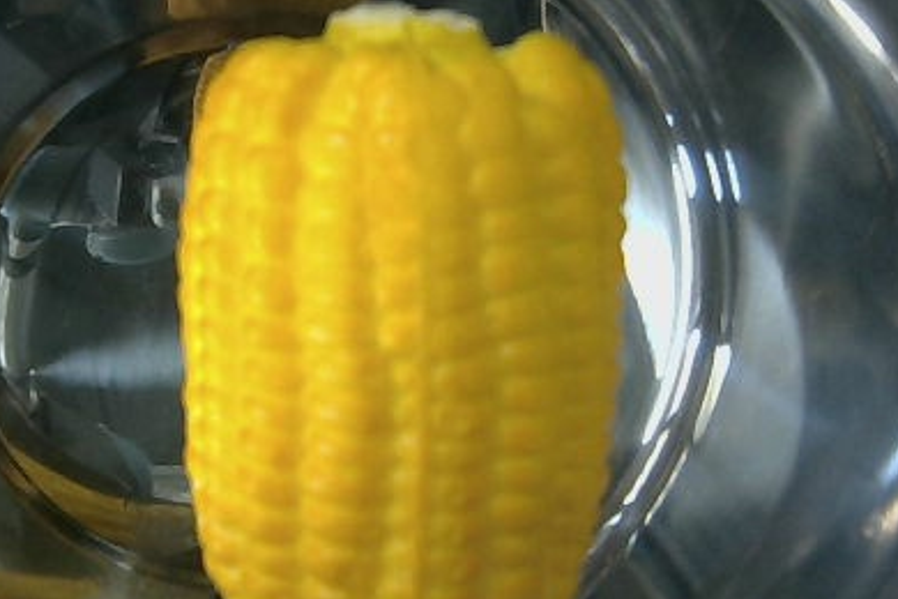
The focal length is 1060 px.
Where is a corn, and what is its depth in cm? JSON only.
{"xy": [408, 187], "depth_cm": 10.2}
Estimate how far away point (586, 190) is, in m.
0.107
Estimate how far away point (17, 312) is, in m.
0.225
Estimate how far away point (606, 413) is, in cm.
11.3
